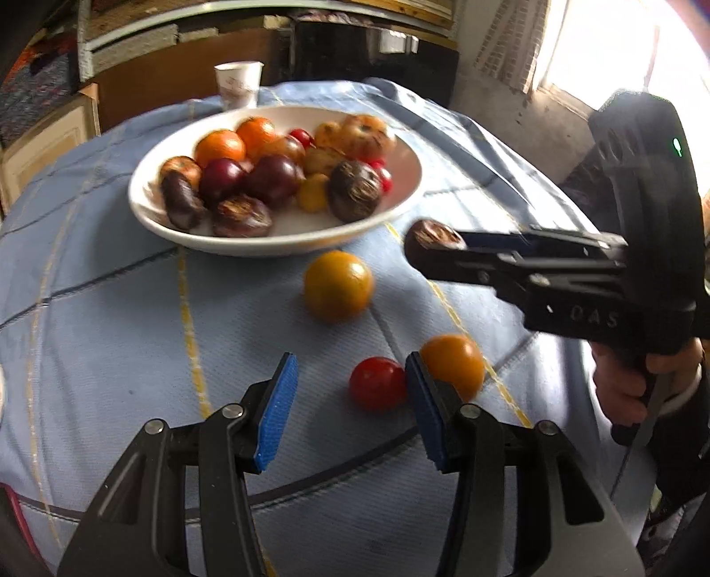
Which is the more distant of the paper cup and the red tomato? Answer: paper cup
Which is the more distant of the yellow-orange fruit located at x=337, y=285 and the orange fruit located at x=455, y=362? Answer: yellow-orange fruit
How much jaw opening does the yellow-orange fruit located at x=337, y=285 require? Report lengths in centimetres. Digits only. Answer: 3.6
